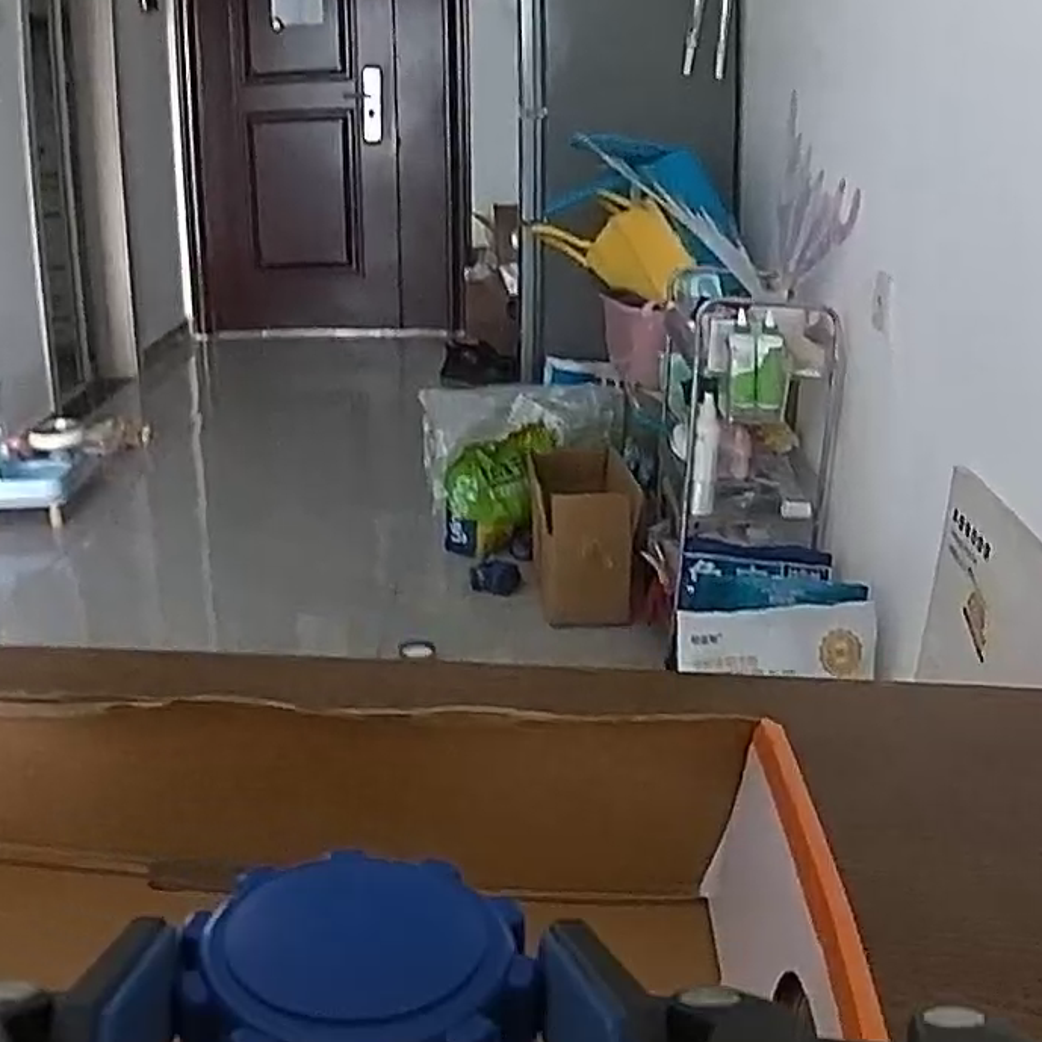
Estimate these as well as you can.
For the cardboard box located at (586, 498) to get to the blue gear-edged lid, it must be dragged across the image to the left.
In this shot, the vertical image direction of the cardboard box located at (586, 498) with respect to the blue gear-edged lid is up.
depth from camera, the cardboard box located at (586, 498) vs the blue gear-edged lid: farther
